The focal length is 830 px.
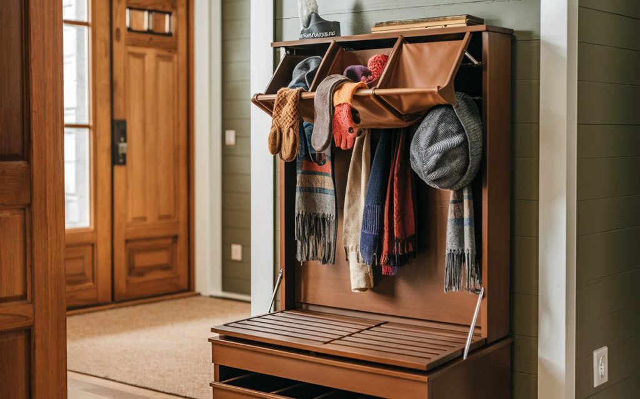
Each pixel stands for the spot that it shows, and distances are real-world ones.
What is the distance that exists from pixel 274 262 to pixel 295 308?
0.80 ft

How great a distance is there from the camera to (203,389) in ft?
11.6

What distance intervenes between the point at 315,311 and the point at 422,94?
0.95m

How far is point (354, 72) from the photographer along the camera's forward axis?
259 centimetres

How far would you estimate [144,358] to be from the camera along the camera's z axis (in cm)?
405

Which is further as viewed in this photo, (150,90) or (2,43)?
(150,90)

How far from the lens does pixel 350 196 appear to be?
2693 mm

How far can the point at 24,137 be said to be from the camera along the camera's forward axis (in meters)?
2.39

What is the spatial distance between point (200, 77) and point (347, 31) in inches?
108

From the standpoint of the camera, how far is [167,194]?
551cm

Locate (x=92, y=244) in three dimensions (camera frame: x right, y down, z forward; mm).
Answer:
(-1402, 276, 5148)

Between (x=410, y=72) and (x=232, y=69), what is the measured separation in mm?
3040

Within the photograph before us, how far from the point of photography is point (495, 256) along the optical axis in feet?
8.20

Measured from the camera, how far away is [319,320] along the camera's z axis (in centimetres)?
275

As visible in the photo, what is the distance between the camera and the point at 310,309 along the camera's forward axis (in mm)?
2916

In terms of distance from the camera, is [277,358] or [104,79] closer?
[277,358]

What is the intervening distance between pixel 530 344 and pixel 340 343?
0.63 meters

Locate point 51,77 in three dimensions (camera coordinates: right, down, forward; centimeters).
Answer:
(-78, -35, 244)

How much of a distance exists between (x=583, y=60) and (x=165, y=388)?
7.10 feet

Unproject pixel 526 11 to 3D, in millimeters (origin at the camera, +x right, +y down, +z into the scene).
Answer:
(630, -573, 2545)

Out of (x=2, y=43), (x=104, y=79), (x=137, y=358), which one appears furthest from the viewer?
(x=104, y=79)

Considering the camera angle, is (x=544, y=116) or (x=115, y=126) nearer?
(x=544, y=116)

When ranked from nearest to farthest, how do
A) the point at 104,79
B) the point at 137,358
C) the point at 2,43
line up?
1. the point at 2,43
2. the point at 137,358
3. the point at 104,79
